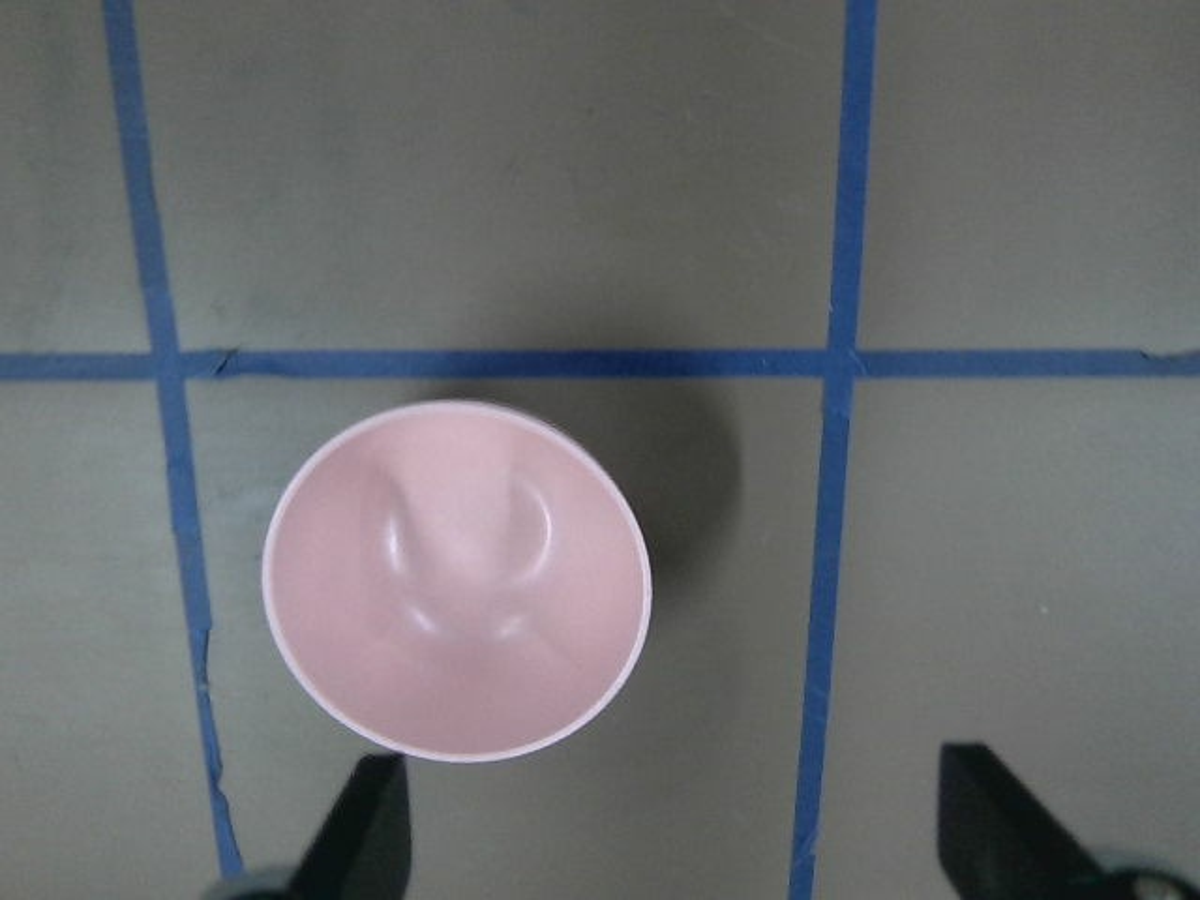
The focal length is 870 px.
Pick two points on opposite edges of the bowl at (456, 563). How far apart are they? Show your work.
Actual size ≈ 11.8 cm
Edge pixels: (263, 581), (649, 581)
Size in pixels = 649 - 263 = 386 px
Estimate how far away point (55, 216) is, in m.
0.289
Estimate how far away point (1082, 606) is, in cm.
32.5
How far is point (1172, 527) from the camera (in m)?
0.316
